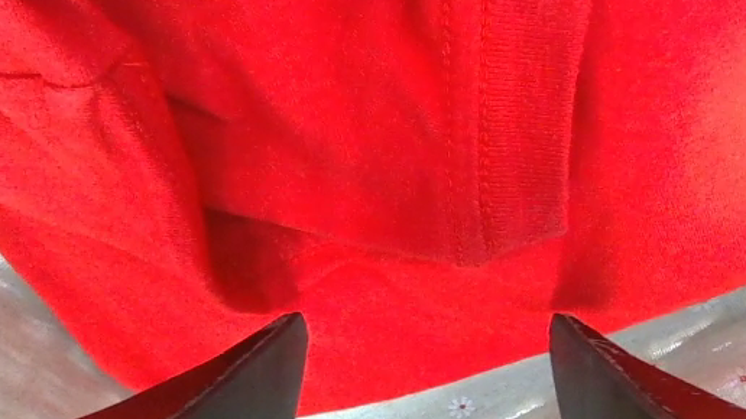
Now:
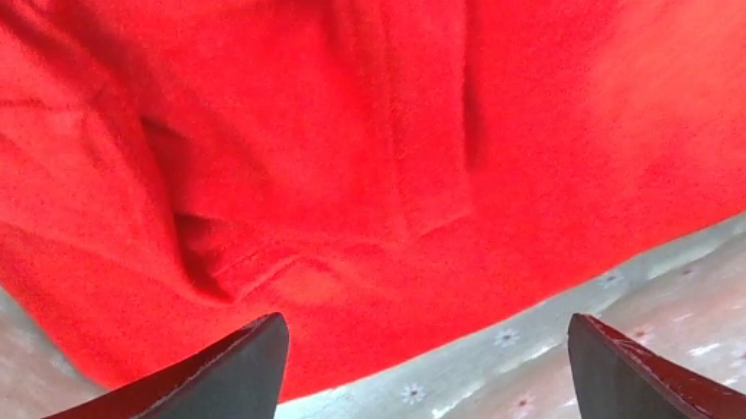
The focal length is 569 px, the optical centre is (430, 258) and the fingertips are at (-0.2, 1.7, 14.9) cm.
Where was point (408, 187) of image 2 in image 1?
[491, 196]
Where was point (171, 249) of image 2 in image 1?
[197, 247]
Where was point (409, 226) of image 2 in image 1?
[487, 242]
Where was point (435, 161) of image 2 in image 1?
[531, 168]
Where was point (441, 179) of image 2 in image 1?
[536, 192]
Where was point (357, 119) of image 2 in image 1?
[433, 111]
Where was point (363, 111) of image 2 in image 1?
[441, 102]
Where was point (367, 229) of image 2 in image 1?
[434, 242]
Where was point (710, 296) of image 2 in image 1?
out of view
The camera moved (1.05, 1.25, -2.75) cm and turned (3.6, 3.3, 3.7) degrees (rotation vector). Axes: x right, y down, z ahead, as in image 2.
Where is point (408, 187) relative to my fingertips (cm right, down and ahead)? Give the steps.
Same point in image 1: (491, 196)
Lens distortion: small
With the camera's turn undone = (491, 196) rotated by (-3.6, -3.3, -3.7) degrees = (455, 229)
Shift in x = 455 − 408 = 47 px
Pixels from centre = 455 − 430 = 25 px
Depth = (focal length × move right − pixels from centre × move ahead) ÷ shift = (569 × 1.05 − 25 × (-2.75)) ÷ 47 = (597.45 − (-68.75)) ÷ 47 = 666.2 ÷ 47 = 14.2 cm
Right of the camera = (x − centre x) × depth ÷ focal length = (408 − 430) × 14.2 ÷ 569 = -0.5 cm
Down from the camera = (y − centre y) × depth ÷ focal length = (187 − 258) × 14.2 ÷ 569 = -1.8 cm
Offset = (right, down, depth) − fingertips = (-0.5, -1.8, 14.2) − (-0.2, 1.7, 14.9) = (-0.3, -3.5, -0.7) cm
Between the fingers? no
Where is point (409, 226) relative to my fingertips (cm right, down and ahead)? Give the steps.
Same point in image 1: (487, 242)
Lens distortion: small
With the camera's turn undone = (487, 242) rotated by (-3.6, -3.3, -3.7) degrees = (454, 275)
Shift in y = 275 − 226 = 49 px
Pixels from centre = 275 − 258 = 17 px
Depth = (focal length × move down − pixels from centre × move ahead) ÷ shift = (569 × 1.25 − 17 × (-2.75)) ÷ 49 = (711.25 − (-46.75)) ÷ 49 = 758 ÷ 49 = 15.5 cm
Right of the camera = (x − centre x) × depth ÷ focal length = (409 − 430) × 15.5 ÷ 569 = -0.6 cm
Down from the camera = (y − centre y) × depth ÷ focal length = (226 − 258) × 15.5 ÷ 569 = -0.9 cm
Offset = (right, down, depth) − fingertips = (-0.6, -0.9, 15.5) − (-0.2, 1.7, 14.9) = (-0.4, -2.6, 0.6) cm
Between the fingers? no
